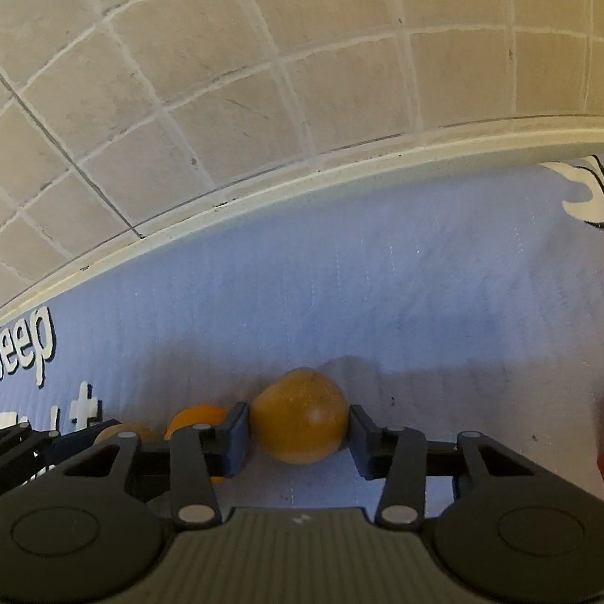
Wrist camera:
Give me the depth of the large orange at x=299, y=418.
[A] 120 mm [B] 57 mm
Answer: A
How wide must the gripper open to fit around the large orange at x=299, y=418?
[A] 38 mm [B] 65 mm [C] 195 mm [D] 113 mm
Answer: A
